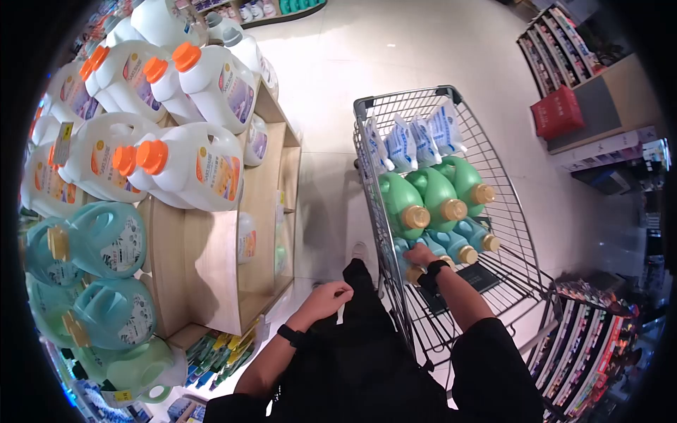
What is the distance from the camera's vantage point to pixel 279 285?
40.32 inches

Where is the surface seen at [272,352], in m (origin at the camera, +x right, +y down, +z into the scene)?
(-0.141, 0.241, 0.325)

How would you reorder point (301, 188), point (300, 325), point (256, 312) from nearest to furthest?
point (300, 325) < point (256, 312) < point (301, 188)

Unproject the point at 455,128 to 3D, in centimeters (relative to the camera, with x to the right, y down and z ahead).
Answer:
(34.0, -29.3, 59.3)

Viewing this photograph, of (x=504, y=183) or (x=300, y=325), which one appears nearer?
(x=300, y=325)

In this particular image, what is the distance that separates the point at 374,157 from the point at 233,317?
64.7 cm

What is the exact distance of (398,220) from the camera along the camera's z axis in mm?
586

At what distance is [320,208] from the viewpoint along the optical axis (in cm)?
132.9

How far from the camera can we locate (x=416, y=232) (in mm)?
587

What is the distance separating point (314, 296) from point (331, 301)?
0.130 ft

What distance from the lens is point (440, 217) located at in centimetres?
59.8

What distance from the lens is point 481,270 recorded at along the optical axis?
0.670 meters

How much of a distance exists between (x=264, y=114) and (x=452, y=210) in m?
0.799

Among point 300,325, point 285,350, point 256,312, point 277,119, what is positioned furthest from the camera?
point 277,119

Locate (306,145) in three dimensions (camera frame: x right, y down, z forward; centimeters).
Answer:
(-27.4, -47.7, 131.8)

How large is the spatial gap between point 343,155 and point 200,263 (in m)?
1.051

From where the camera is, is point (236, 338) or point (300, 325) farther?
point (236, 338)

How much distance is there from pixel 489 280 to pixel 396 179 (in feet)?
1.541

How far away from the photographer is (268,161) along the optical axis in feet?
2.908

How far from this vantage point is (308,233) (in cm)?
133.9

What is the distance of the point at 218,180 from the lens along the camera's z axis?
0.398 metres

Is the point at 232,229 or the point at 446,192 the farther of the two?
the point at 446,192

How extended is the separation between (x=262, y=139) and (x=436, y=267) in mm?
773
